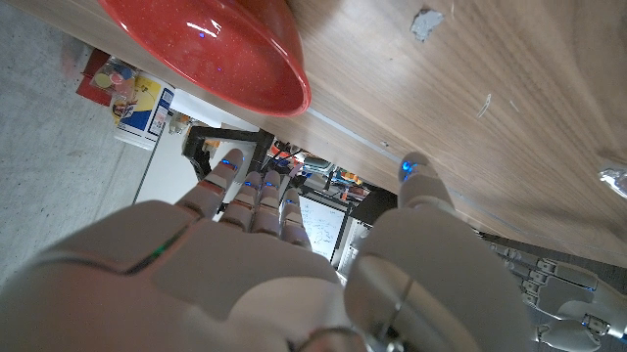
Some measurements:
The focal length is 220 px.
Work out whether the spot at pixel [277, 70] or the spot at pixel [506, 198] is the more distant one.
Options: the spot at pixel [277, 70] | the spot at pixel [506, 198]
the spot at pixel [506, 198]
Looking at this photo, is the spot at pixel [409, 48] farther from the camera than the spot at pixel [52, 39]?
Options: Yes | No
No
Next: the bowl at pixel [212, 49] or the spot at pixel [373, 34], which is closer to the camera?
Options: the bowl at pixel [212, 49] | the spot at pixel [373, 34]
the spot at pixel [373, 34]
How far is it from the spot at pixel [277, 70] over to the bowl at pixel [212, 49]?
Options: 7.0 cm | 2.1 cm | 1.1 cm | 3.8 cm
7.0 cm
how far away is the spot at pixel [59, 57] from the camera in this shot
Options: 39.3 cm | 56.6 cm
56.6 cm
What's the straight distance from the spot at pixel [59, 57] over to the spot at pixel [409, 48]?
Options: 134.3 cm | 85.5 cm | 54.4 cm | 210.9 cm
85.5 cm
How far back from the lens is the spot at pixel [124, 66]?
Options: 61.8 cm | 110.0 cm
61.8 cm
